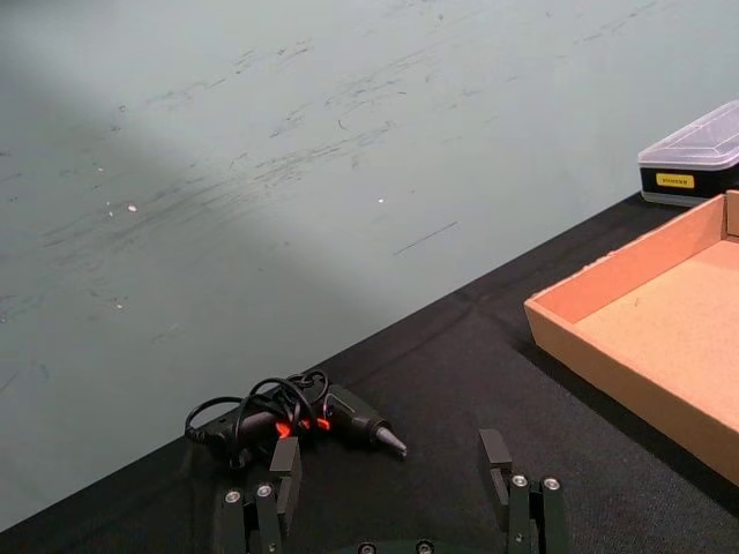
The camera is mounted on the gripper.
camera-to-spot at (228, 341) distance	26.5 inches
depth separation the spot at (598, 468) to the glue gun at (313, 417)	3.2 inches
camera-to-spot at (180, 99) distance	22.4 inches
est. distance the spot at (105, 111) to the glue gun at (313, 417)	18.5 inches
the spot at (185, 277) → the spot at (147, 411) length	8.4 inches
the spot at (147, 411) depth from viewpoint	26.1 inches
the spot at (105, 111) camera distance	21.6 inches
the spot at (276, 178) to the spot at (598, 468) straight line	20.5 inches
